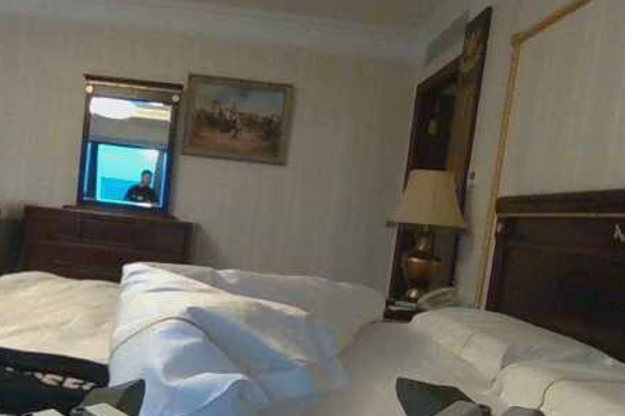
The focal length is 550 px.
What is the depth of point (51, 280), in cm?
220.6
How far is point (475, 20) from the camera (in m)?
3.114
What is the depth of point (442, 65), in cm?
373.2
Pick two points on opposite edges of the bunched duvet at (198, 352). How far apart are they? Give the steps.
Actual span ~ 42.6 cm
Edges: (111, 344), (344, 366)
Span in the image = sqrt((344 - 111)**2 + (366 - 344)**2) = 234 px
